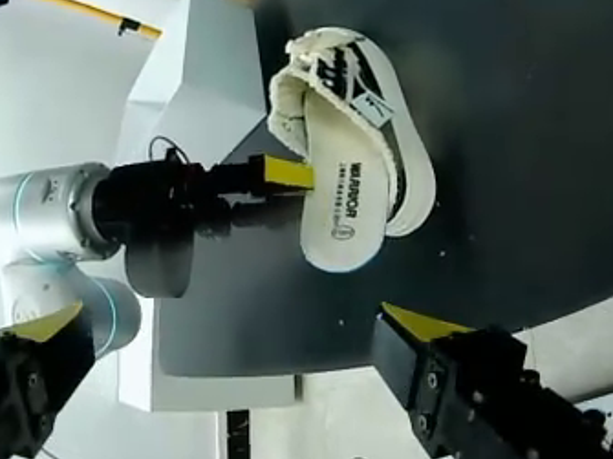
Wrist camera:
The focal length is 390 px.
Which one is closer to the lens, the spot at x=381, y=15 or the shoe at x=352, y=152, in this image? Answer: shoe at x=352, y=152
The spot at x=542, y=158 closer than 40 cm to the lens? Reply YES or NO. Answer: YES.
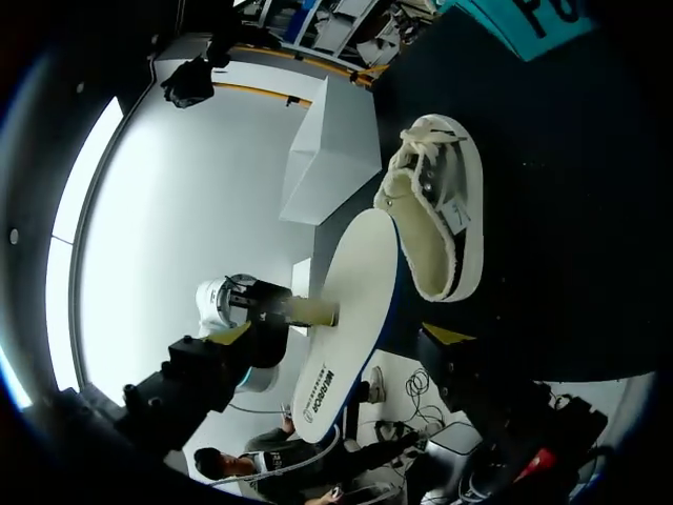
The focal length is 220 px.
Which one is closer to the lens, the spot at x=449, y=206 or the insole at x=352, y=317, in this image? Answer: insole at x=352, y=317
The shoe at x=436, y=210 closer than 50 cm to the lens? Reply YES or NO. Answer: YES.
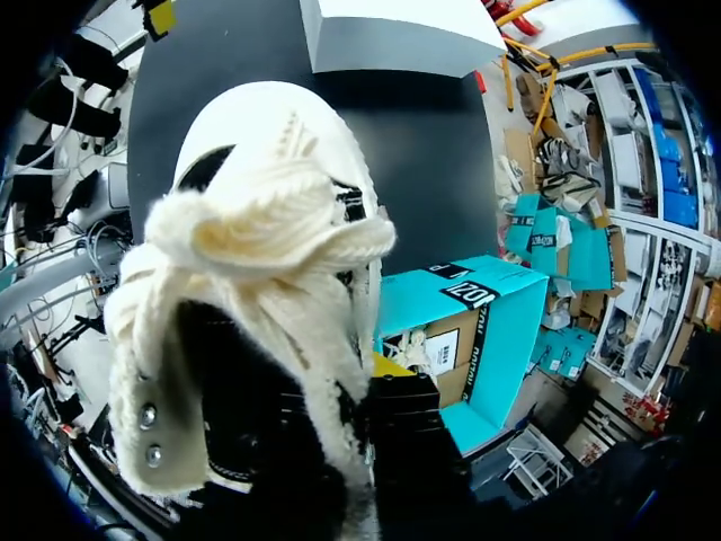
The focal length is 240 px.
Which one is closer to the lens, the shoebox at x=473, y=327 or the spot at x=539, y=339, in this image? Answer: shoebox at x=473, y=327
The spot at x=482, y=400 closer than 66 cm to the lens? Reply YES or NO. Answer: YES.
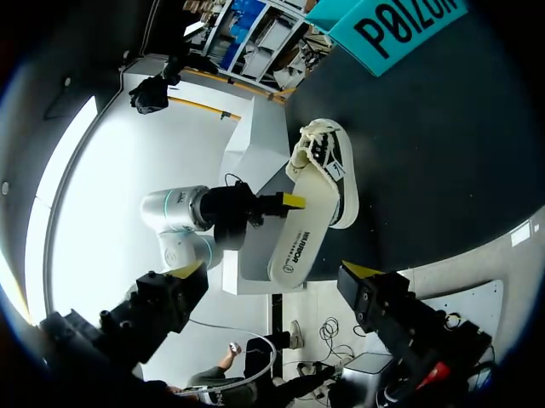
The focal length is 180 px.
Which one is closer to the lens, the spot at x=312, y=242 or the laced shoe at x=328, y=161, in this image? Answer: spot at x=312, y=242
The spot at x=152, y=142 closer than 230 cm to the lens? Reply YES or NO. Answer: YES.
